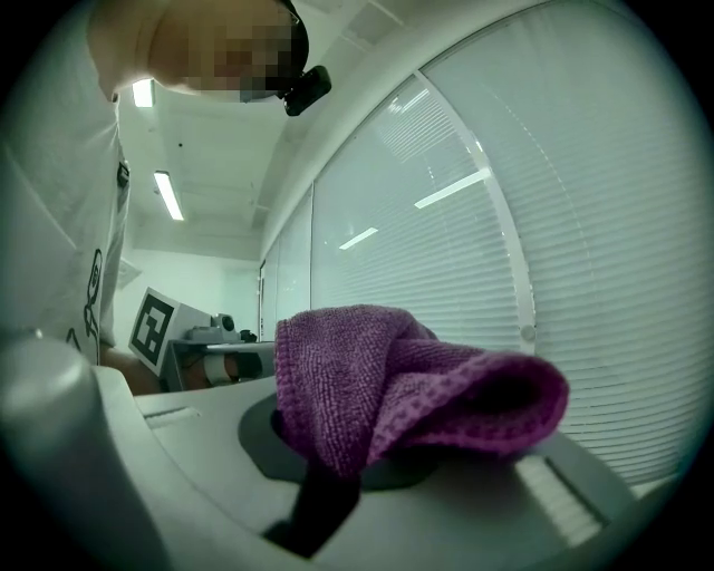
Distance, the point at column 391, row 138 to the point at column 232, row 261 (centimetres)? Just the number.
418.8
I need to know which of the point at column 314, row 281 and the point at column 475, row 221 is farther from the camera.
point at column 314, row 281
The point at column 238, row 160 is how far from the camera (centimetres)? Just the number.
192.3
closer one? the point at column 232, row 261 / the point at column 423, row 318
point at column 423, row 318
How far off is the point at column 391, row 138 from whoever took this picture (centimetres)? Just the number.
67.0
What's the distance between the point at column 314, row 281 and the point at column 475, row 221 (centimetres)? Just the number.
101.6
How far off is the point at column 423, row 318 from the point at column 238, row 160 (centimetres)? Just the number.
309.9
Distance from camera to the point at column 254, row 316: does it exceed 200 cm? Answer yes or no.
yes
